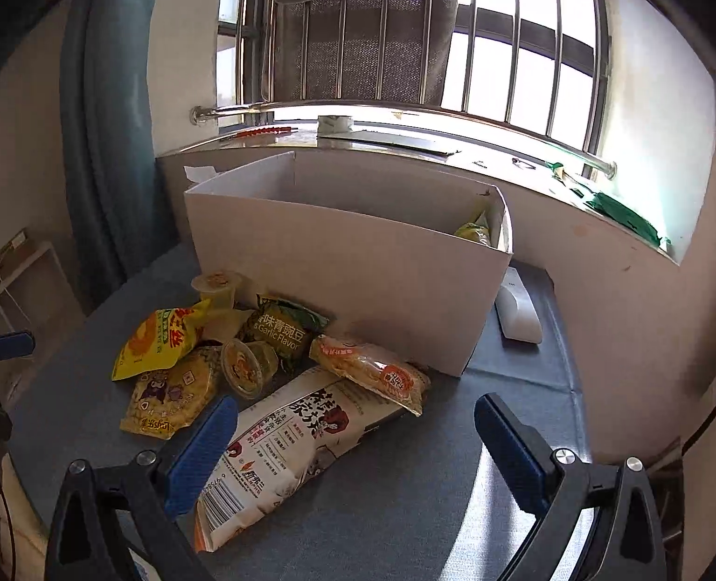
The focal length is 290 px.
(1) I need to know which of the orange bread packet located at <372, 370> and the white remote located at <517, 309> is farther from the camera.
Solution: white remote
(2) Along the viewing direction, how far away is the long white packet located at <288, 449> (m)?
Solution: 0.135
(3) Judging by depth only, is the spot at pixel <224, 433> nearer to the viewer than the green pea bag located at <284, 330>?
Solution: Yes
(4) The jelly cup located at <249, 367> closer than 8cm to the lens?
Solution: No
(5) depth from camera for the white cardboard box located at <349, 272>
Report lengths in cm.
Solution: 20.9
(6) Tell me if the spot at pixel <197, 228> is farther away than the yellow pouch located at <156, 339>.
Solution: Yes
